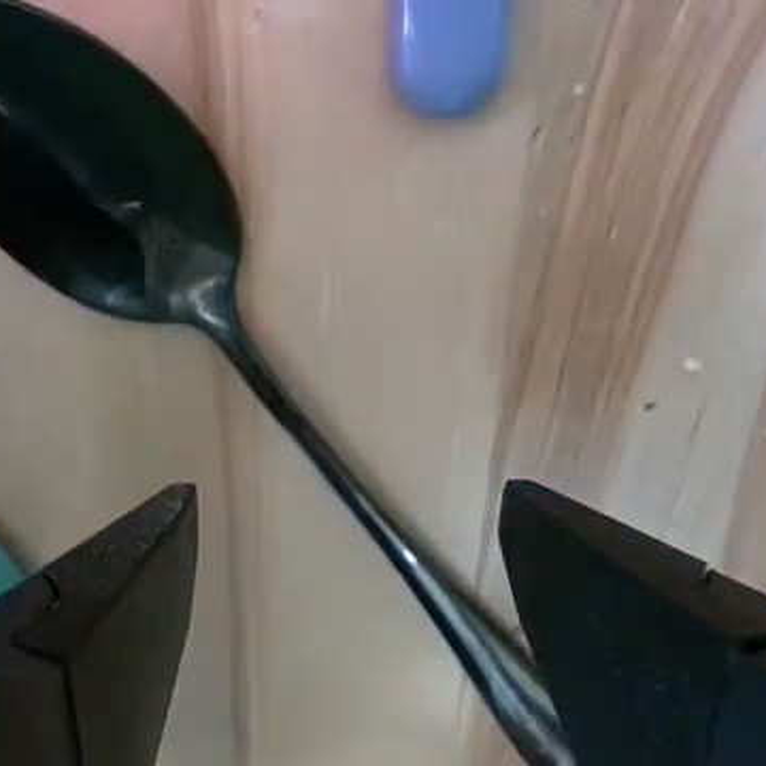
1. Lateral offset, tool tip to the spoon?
1.8in to the left
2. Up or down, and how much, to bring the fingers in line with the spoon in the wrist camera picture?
2.1in up
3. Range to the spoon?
roughly 4.4in
